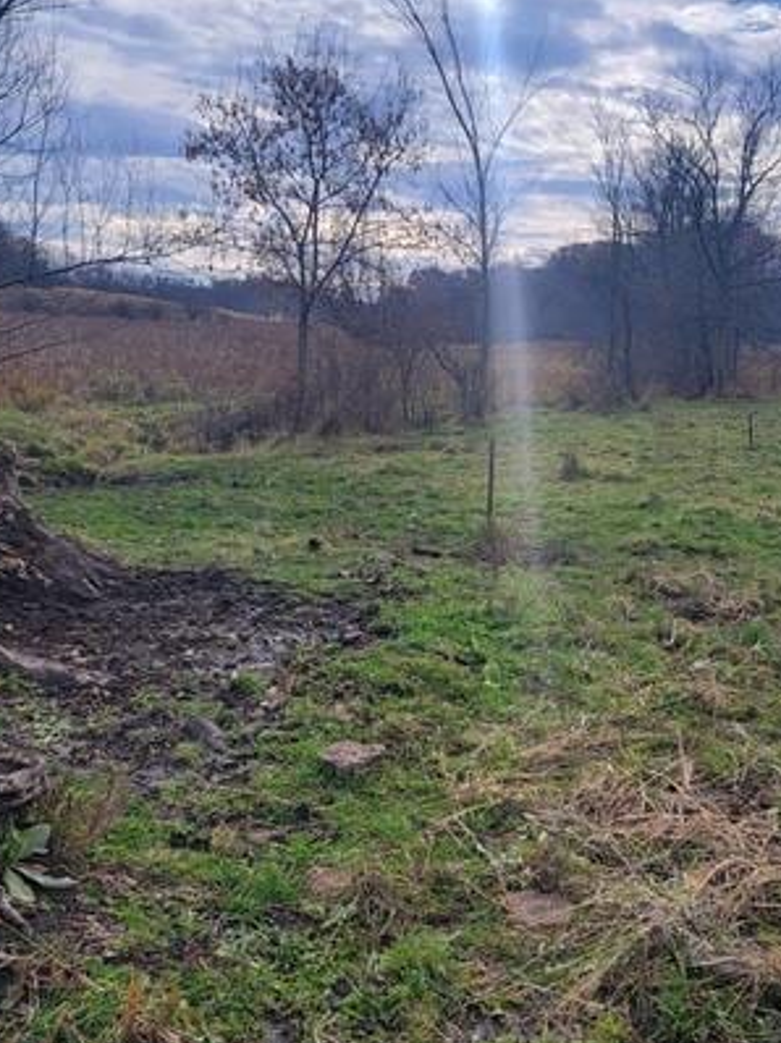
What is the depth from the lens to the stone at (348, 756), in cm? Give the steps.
Opposite edges: (320, 751), (381, 758)
True span across the line of sight ≈ 25.9 cm
Span in the image = sqrt((381 - 320)^2 + (758 - 751)^2) = 61 px
Focal length ≈ 1100 px
Distance from the camera = focal length * true span / span in the image = 1100 * 25.9 / 61 = 467.0 cm
